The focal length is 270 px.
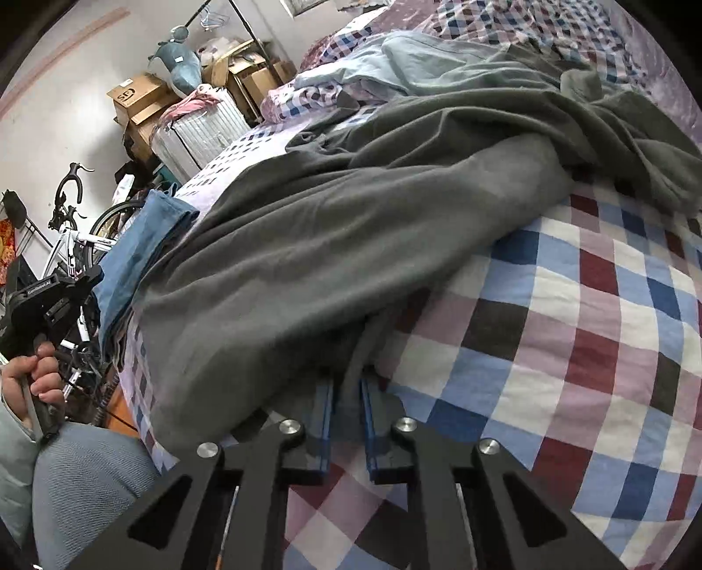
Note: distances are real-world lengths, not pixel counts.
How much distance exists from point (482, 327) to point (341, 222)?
9.1 centimetres

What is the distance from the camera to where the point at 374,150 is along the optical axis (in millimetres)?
201

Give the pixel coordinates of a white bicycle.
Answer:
(74, 245)

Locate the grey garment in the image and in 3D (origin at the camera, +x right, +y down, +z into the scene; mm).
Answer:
(351, 211), at (3, -50, 141)

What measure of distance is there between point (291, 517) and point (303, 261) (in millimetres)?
128

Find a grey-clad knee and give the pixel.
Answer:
[88,482]

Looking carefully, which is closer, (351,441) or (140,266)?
(351,441)

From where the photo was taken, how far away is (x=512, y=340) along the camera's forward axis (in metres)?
0.094

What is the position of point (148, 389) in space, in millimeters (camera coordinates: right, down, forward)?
(-220, 95, 229)

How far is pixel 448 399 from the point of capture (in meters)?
0.095

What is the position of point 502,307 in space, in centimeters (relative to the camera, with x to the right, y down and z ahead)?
(6.7, 0.2, 10.2)

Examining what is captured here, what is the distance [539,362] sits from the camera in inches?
3.35

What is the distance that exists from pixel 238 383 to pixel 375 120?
0.292 meters

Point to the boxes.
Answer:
(136, 96)

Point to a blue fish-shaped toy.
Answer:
(184, 70)

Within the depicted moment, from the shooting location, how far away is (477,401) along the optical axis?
9.0 cm

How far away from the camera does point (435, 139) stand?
0.499ft

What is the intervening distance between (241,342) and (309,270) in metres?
0.050

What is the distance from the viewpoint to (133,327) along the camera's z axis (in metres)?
0.278

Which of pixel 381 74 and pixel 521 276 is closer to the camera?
pixel 521 276

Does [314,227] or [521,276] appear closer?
[521,276]

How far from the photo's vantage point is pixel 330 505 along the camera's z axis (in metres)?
0.089
